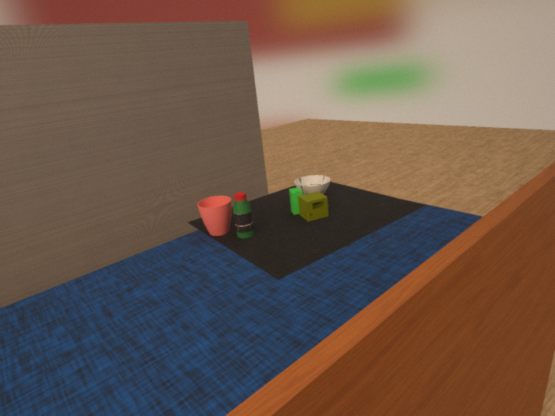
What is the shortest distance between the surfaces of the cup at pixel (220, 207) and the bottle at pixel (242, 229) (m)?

0.015 meters

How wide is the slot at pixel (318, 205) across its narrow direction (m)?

0.016 meters

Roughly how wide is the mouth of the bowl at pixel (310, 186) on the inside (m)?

0.106 meters

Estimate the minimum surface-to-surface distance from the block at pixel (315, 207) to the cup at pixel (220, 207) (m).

0.183 meters

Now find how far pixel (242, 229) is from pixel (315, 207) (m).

0.207 meters

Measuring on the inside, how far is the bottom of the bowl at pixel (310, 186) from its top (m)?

0.050 meters

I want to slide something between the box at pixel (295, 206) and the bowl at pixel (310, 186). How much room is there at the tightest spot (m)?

0.044 meters

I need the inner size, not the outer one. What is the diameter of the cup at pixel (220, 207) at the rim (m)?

0.084 meters

